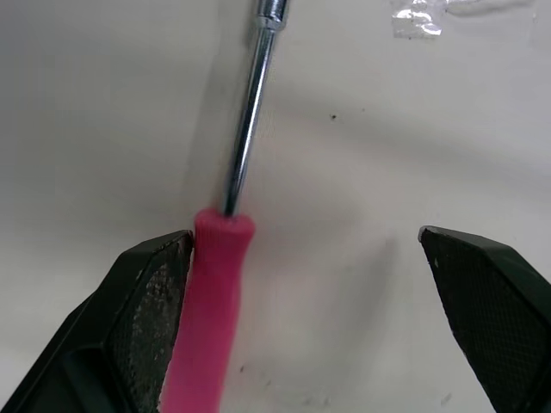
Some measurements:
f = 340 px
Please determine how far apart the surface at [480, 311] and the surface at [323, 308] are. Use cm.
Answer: 5.3 centimeters.
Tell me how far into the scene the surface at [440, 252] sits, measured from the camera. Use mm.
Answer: 92 millimeters.
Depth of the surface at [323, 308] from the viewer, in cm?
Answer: 11.7 centimeters.
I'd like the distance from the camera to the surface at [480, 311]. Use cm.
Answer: 7.4 centimeters.
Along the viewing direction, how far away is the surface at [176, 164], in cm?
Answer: 9.9 centimeters.
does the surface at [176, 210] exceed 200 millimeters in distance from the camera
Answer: Nope.
